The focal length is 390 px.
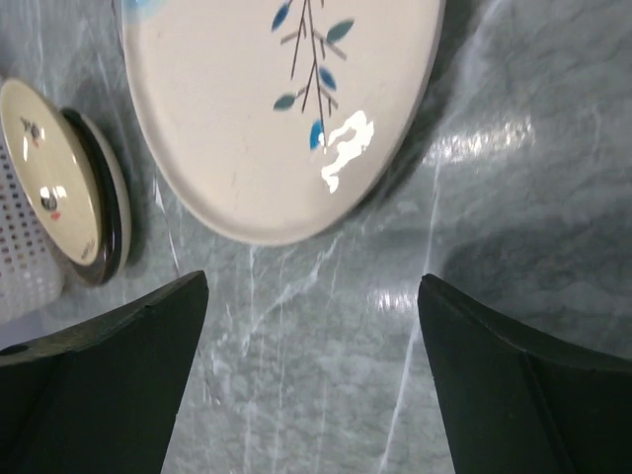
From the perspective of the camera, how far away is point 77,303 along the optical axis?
482mm

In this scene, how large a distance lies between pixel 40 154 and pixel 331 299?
0.312 meters

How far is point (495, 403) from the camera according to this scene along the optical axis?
80 millimetres

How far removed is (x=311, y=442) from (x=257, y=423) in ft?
0.171

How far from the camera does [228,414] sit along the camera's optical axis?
11.55 inches

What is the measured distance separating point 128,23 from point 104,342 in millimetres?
231

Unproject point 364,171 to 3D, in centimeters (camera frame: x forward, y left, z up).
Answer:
(15.5, -1.7, 2.5)

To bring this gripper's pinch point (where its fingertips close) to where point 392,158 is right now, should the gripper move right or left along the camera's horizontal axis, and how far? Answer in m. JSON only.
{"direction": "right", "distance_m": 0.031}

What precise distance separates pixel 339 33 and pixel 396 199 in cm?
6.9

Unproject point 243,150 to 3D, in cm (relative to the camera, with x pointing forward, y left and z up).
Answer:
(20.2, 4.2, 4.4)

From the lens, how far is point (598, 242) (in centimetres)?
11.8

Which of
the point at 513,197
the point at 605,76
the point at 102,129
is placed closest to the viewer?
the point at 605,76

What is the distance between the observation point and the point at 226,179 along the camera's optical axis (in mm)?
216

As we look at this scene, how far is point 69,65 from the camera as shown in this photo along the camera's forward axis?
13.24 inches

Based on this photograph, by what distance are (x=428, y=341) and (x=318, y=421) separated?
0.400 feet

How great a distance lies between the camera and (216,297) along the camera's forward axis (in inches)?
10.47

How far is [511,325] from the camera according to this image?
0.093 metres

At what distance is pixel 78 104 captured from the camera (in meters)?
0.342

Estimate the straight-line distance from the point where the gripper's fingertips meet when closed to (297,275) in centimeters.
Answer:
5.9

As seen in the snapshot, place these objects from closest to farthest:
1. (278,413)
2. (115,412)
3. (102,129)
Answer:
(115,412) → (278,413) → (102,129)

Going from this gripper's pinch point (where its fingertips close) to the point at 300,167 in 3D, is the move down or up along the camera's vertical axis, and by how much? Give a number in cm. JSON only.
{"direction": "up", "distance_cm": 4.9}

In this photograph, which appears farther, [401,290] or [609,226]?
[401,290]

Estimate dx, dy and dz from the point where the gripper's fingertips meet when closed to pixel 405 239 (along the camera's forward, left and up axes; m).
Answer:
(0.012, -0.039, 0.017)

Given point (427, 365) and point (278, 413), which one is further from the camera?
point (278, 413)

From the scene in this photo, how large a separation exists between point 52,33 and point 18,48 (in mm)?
107

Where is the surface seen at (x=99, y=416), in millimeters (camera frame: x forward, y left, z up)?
(81, 48, -38)

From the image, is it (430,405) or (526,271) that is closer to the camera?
(526,271)
